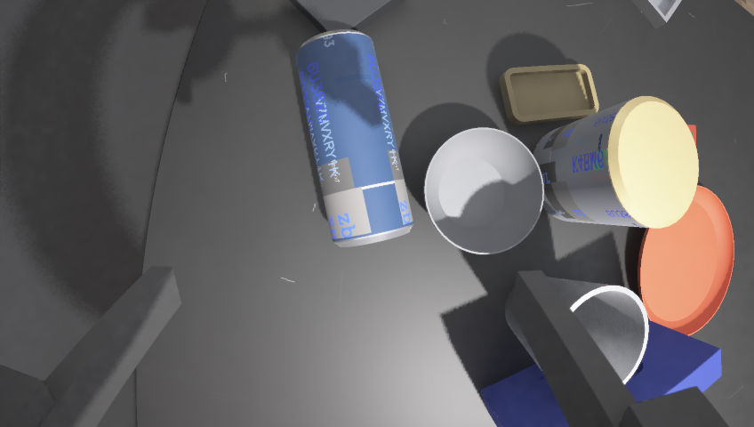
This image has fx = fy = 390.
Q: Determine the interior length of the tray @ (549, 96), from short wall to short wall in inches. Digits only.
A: 2.8
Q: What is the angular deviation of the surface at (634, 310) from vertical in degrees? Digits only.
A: 7
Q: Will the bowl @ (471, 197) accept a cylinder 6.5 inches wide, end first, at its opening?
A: no
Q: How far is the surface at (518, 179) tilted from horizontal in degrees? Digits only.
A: 60
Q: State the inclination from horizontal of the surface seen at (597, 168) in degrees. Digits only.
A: 90
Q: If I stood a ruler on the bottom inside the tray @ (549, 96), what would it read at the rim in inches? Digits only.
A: 0.3
